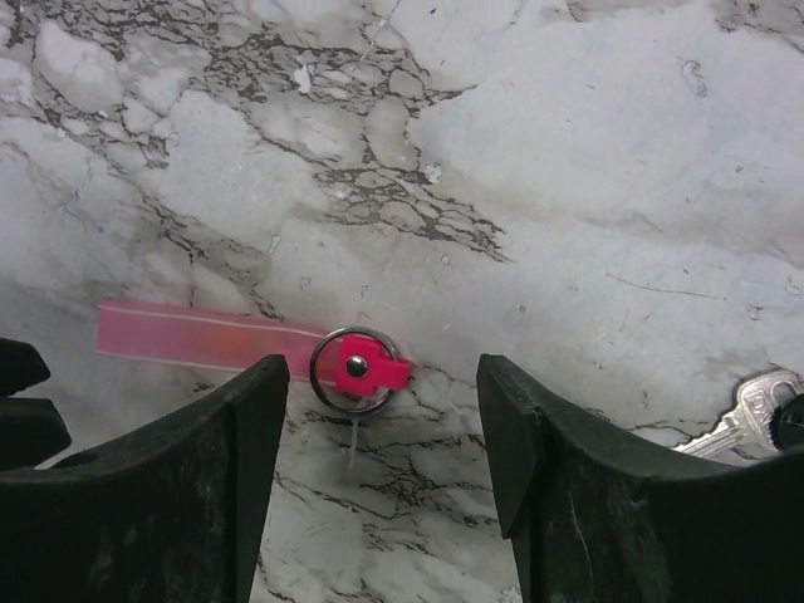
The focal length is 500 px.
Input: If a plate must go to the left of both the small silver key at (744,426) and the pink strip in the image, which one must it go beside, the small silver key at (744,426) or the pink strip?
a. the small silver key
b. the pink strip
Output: b
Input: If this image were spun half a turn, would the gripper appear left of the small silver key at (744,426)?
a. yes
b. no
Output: b
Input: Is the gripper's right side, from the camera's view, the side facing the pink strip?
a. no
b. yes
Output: a
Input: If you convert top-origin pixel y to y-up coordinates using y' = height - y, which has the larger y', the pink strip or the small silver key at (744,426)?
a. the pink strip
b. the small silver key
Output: a
